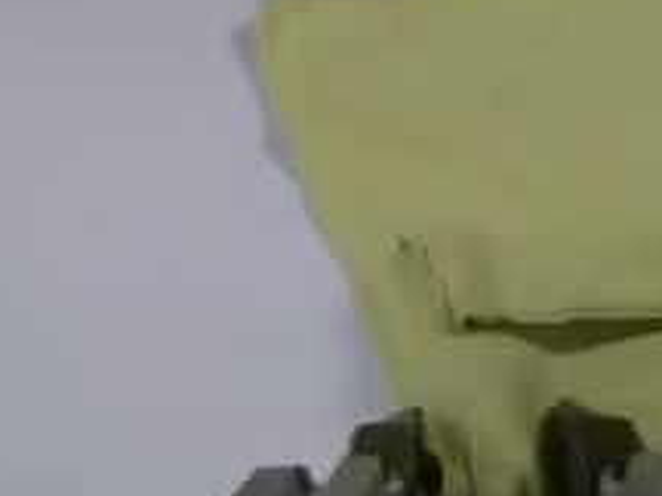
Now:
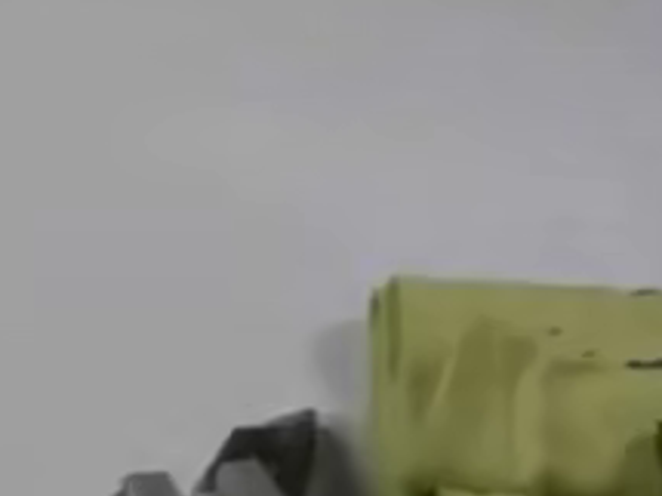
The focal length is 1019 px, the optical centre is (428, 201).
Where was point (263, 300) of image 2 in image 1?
[199, 405]
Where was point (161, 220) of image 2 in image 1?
[61, 342]
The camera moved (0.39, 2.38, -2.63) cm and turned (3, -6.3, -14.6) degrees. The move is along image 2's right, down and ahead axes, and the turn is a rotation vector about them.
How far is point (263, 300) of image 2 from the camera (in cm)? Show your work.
Same point in image 1: (199, 405)
Lens distortion: small
Without the rotation = (199, 405) rotated by (-3, 6.3, 14.6) degrees = (262, 406)
Disparity in y = 406 - 300 = 106 px
Pixels from centre = 406 - 201 = 205 px
Depth = (focal length * move down - pixels from centre * move ahead) / disparity = (1019 * 2.38 - 205 * (-2.63)) / 106 = (2425.22 - (-539.15)) / 106 = 2964.37 / 106 = 28.0 cm
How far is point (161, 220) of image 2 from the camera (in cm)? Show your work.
Same point in image 1: (61, 342)
Lens distortion: small
Without the rotation = (61, 342) rotated by (-3, 6.3, 14.6) degrees = (151, 310)
Disparity in y = 310 - 220 = 90 px
Pixels from centre = 310 - 201 = 109 px
Depth = (focal length * move down - pixels from centre * move ahead) / disparity = (1019 * 2.38 - 109 * (-2.63)) / 90 = (2425.22 - (-286.67)) / 90 = 2711.89 / 90 = 30.1 cm
